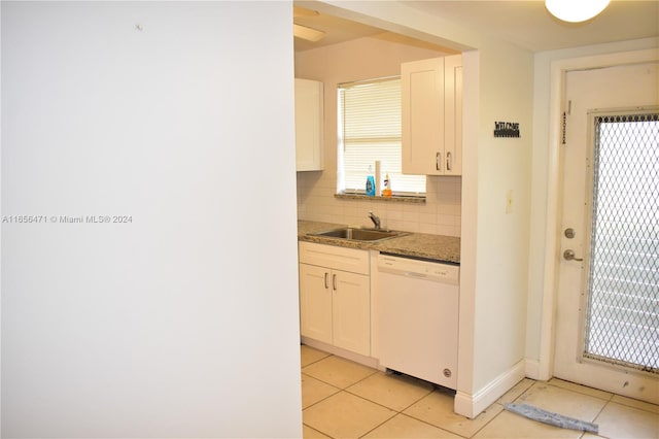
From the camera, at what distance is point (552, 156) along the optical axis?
11.3 ft

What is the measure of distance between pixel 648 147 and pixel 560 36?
89 centimetres

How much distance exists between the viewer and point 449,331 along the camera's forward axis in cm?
322

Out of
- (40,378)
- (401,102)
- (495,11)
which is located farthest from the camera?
(401,102)

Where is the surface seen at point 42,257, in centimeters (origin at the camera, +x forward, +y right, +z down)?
(140, -80, 10)

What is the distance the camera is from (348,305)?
150 inches

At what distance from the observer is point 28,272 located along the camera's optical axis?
1376 millimetres

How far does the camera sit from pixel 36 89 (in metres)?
1.36

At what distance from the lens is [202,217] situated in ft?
5.66

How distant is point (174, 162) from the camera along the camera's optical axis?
1642 millimetres

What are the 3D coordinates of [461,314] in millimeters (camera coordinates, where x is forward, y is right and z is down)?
(3105, 816, 587)

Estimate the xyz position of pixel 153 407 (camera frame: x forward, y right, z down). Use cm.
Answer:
(165, -58, 62)

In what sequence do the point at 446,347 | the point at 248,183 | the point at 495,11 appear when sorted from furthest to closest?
the point at 446,347 > the point at 495,11 > the point at 248,183

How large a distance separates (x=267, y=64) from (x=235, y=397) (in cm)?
124

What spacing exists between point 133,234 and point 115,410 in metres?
0.55

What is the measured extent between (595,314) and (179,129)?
3.07 meters

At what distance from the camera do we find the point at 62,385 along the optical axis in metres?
1.46

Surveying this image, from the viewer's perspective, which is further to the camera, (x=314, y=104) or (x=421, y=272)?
(x=314, y=104)

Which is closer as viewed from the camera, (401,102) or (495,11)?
(495,11)

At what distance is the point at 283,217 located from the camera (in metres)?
1.96

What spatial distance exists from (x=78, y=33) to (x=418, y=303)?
2583 mm

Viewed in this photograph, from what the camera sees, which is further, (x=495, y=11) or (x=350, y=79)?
(x=350, y=79)

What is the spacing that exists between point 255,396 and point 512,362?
7.40 feet
